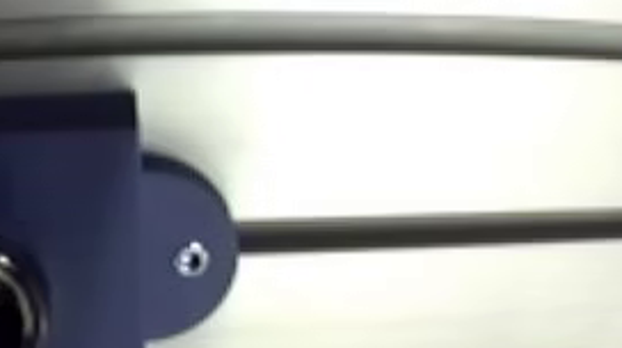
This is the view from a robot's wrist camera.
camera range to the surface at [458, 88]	20.8 cm
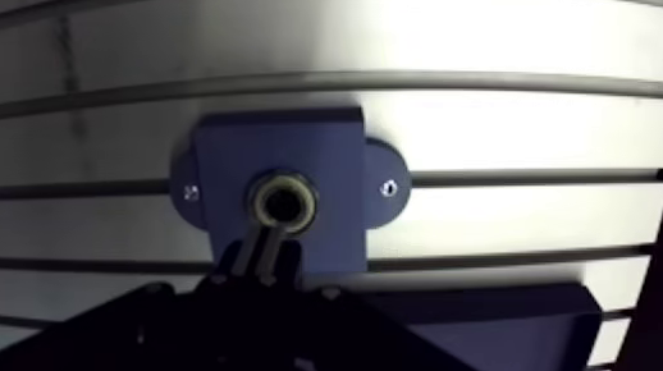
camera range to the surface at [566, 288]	25.9 cm
